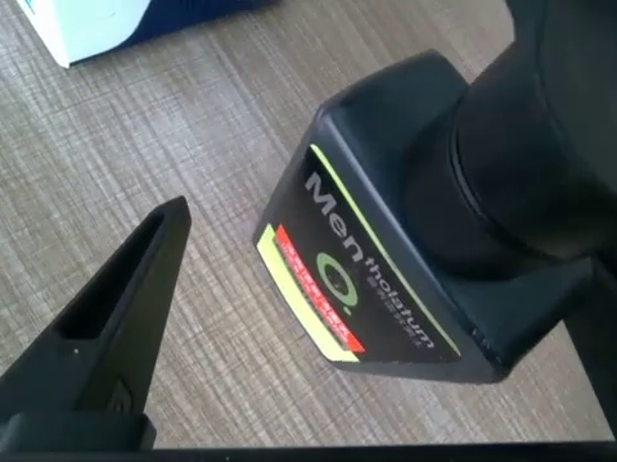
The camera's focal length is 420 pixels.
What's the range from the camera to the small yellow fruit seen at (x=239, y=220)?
No small yellow fruit visible
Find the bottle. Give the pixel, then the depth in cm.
(x=426, y=257), 7.8 centimetres
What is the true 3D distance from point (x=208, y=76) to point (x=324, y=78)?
Approximately 5.3 centimetres
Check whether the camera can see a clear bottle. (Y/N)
N
